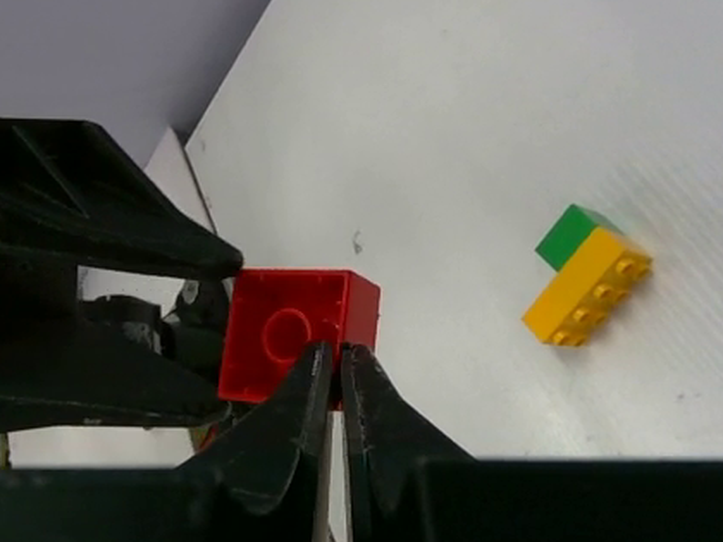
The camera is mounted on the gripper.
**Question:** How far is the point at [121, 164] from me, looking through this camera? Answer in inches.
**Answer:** The depth is 7.7 inches.

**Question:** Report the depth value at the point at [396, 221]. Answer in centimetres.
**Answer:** 47.9 centimetres from the camera.

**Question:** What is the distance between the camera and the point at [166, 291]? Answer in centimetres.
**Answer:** About 72.0 centimetres.

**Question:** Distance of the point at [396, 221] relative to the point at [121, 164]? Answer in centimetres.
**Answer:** My estimate is 29.8 centimetres.

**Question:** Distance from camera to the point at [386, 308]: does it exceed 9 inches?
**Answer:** Yep.

